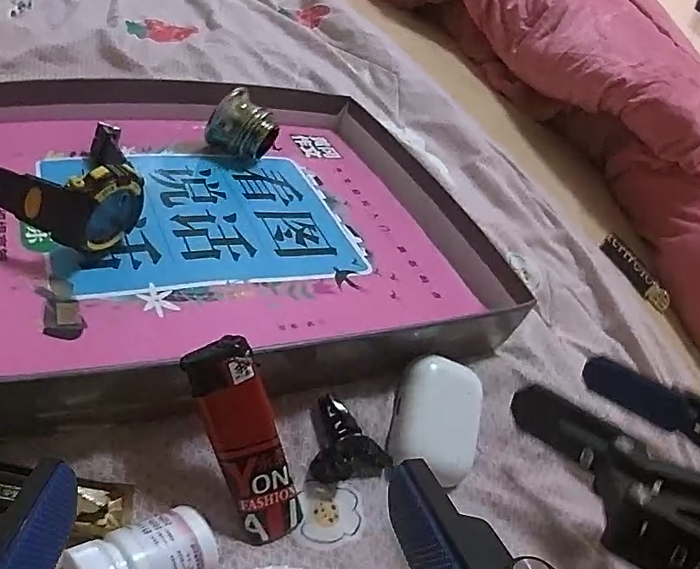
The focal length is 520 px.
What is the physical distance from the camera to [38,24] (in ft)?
1.208

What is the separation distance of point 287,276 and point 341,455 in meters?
0.097

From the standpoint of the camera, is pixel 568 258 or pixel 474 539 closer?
pixel 474 539

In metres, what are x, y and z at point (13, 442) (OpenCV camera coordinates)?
(-0.119, 0.057, 0.153)

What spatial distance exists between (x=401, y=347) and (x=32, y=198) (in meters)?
0.173

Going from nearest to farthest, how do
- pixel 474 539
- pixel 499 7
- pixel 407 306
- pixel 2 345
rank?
1. pixel 474 539
2. pixel 2 345
3. pixel 407 306
4. pixel 499 7

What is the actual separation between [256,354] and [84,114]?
0.228m

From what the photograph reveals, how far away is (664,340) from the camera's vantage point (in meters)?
0.431

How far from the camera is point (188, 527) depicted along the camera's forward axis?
147 millimetres

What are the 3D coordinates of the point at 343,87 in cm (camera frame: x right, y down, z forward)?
(0.0, -19.3, 48.9)

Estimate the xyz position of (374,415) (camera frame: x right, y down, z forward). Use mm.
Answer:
(12, 58, 231)

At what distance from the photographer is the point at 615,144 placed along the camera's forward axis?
2.213 feet

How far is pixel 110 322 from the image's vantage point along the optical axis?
0.651 ft

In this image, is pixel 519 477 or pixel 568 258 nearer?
pixel 519 477

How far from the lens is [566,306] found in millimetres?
379

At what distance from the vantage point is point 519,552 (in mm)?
213

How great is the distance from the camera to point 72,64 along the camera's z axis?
346 mm

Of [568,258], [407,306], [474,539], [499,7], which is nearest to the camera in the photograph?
[474,539]

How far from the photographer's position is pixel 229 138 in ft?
1.012

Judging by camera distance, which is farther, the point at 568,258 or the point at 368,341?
the point at 568,258

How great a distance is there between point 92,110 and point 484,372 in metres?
0.289

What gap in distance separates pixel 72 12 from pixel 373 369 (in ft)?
1.447

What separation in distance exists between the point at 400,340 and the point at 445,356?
0.049 m
